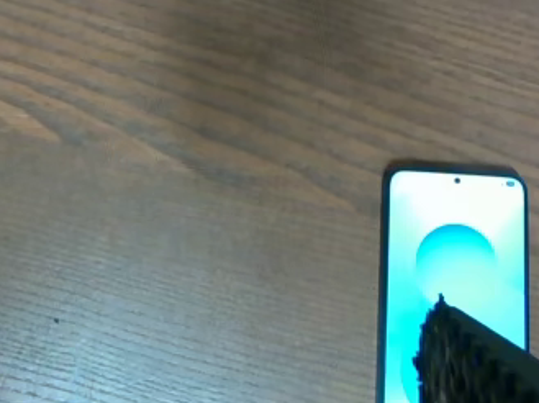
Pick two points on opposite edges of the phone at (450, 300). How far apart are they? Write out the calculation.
Actual size: about 7.9 cm
Endpoints: (378, 299), (527, 303)
Size in pixels = sqrt((527 - 378)^2 + (303 - 299)^2) = 149 px
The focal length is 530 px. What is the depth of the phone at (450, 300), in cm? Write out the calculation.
Depth = focal length * actual size / size in pixels = 530 * 7.9 / 149 = 28.1 cm
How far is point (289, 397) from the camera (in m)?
0.272
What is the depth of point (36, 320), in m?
0.274
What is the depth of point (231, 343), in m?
0.275
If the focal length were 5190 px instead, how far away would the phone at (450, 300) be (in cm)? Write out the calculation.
Depth = focal length * actual size / size in pixels = 5190 * 7.9 / 149 = 275.2 cm
